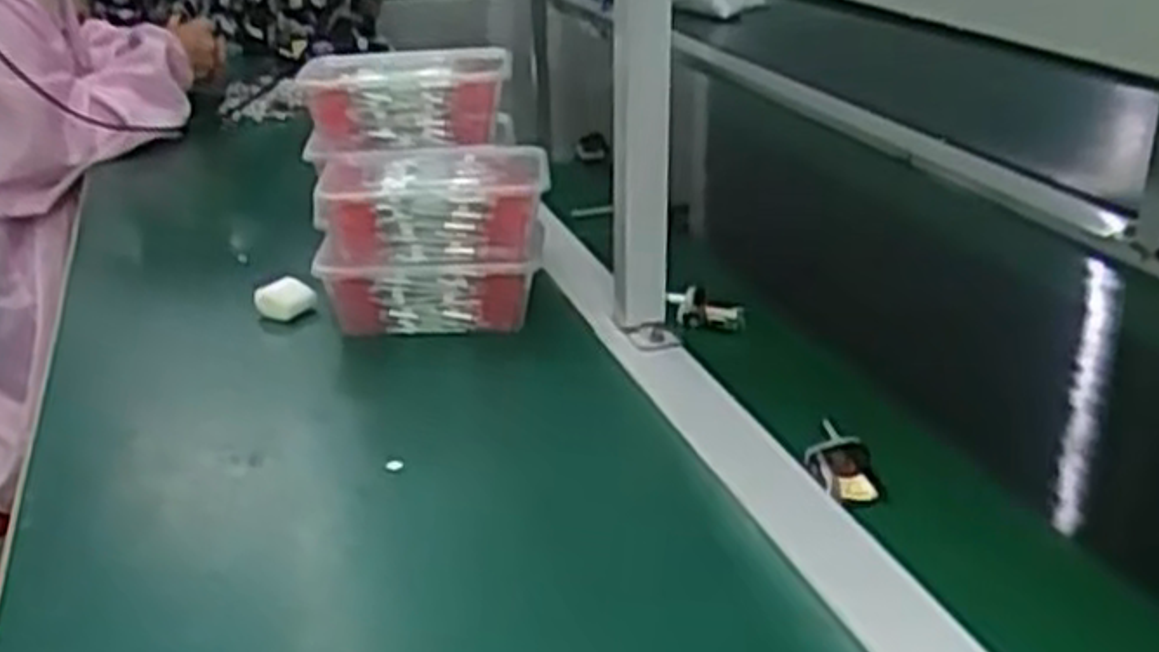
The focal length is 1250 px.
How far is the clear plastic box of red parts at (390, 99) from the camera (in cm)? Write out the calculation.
Edge pixels: (300, 99), (512, 71)
Actual size ≈ 16.8 cm
Size in the image = √((512 - 300)² + (99 - 71)²) = 214 px
Distance from the camera = focal length · actual size / size in the image = 1250 · 16.8 / 214 = 98.1 cm
